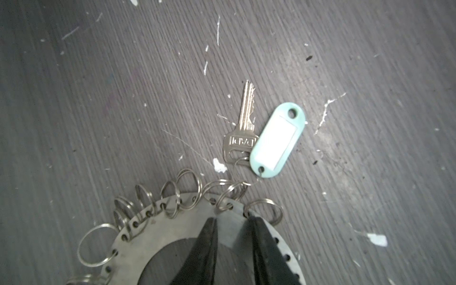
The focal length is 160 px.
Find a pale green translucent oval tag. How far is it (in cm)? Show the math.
Position in the image: (285, 125)
Edges: (258, 175), (297, 104)
Apparent size = √((297 - 258)² + (175 - 104)²) = 81 px
Real size ≈ 4.9 cm
Distance = focal length · real size / apparent size = 160 · 4.9 / 81 = 9.7 cm
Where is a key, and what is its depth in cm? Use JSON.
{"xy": [239, 140], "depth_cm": 10.7}
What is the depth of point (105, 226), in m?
0.112
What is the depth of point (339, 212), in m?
0.099
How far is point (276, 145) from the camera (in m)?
0.102
